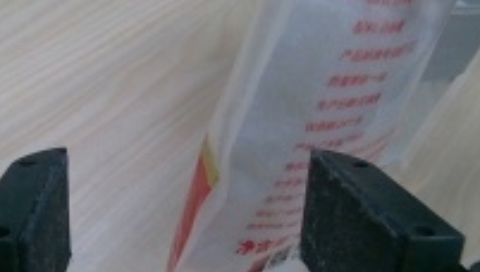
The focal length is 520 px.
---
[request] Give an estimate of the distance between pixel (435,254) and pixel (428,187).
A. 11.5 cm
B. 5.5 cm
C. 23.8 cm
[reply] C.
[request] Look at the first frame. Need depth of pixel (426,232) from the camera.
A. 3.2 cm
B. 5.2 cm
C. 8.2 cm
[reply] C.
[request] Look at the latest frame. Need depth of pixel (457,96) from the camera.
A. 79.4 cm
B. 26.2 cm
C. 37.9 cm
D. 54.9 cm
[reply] C.
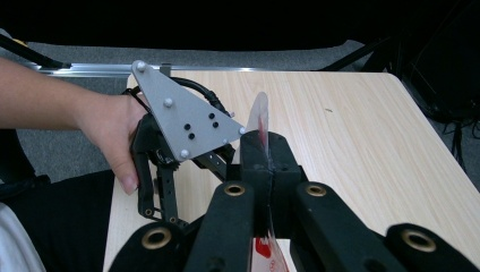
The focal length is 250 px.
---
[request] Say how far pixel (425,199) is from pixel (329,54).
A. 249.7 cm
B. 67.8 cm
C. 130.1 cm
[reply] C.
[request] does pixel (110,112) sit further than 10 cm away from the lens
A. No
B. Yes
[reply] B.
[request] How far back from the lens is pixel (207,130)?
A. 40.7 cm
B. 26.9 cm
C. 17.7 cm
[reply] C.
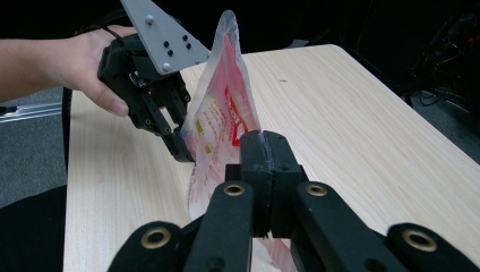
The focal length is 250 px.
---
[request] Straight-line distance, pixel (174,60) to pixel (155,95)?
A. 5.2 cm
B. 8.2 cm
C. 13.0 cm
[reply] B.
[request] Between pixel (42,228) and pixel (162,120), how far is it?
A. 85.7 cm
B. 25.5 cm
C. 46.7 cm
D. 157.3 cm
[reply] B.
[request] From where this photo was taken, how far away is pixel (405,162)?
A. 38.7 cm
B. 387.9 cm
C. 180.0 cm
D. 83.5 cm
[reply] A.
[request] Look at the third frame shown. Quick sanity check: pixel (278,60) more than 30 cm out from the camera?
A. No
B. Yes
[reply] B.
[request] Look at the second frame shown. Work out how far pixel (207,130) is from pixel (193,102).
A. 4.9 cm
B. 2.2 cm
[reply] B.
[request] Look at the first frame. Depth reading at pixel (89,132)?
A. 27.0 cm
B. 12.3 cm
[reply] A.
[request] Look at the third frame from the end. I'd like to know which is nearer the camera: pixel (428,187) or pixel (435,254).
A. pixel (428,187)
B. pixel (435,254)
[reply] B.
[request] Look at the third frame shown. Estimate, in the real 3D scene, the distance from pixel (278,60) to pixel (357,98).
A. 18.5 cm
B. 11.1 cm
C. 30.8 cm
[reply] A.
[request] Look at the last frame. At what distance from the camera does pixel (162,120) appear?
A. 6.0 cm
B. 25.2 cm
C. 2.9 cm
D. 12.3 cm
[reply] B.
